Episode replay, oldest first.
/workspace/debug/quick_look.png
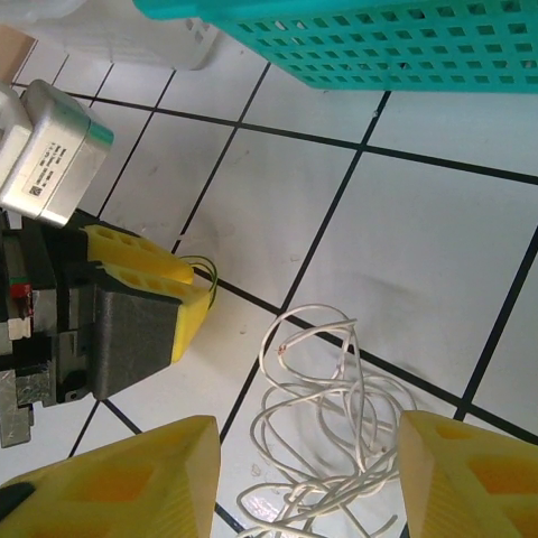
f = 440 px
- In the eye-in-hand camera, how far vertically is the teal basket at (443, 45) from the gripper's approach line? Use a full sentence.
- In the end effector frame, the vertical misalignment between the approach axis and the teal basket at (443, 45) is 0.076 m up.
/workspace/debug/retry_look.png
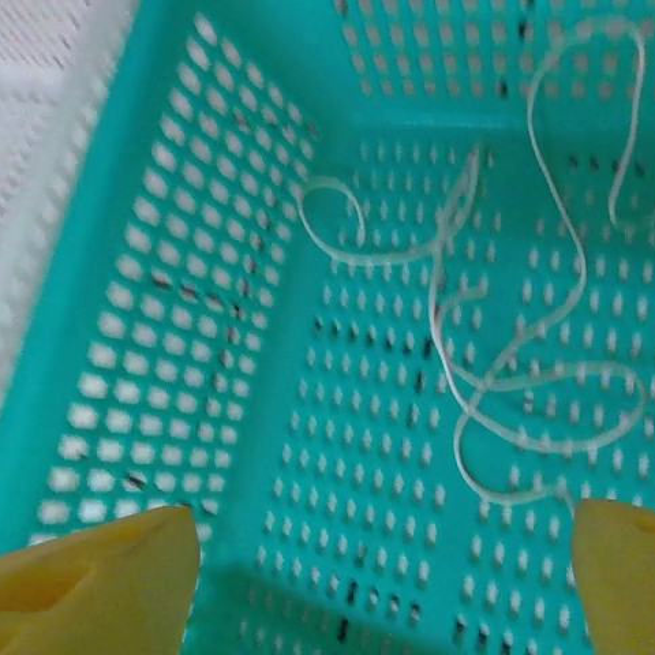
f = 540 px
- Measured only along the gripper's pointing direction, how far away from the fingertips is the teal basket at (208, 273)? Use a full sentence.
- The teal basket at (208, 273) lies ahead of the gripper tips, along the gripper axis, by 0.135 m.
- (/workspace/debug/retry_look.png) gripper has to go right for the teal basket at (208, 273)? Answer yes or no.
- No
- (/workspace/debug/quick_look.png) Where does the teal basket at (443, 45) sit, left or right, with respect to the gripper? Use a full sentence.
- Relative to the gripper, the teal basket at (443, 45) is on the right.
